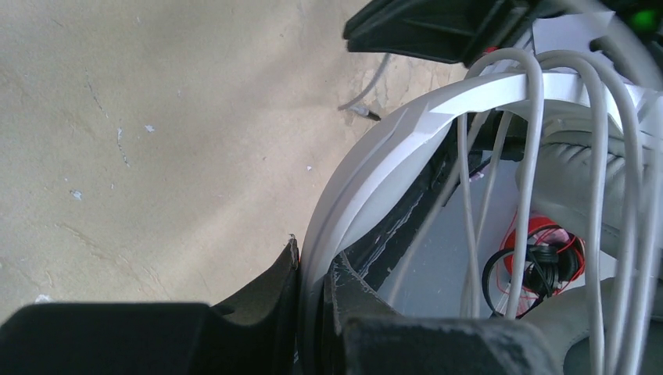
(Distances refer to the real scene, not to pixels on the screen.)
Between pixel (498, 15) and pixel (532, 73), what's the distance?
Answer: 117 millimeters
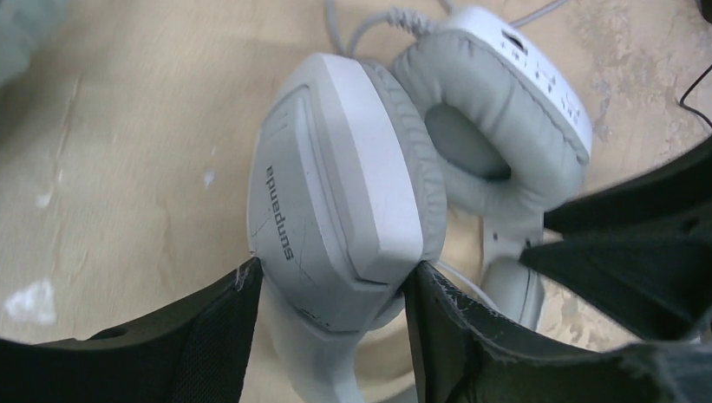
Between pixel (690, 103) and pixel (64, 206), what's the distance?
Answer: 591 millimeters
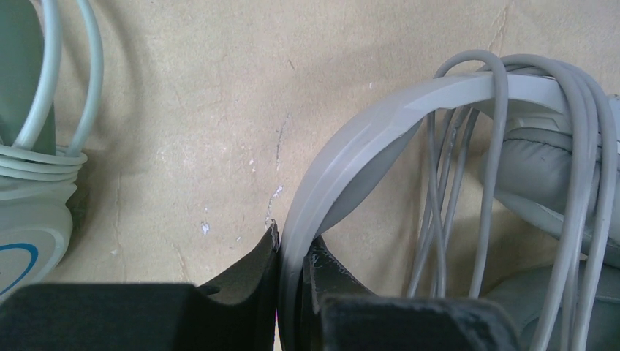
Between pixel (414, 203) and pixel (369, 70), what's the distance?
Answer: 88 millimeters
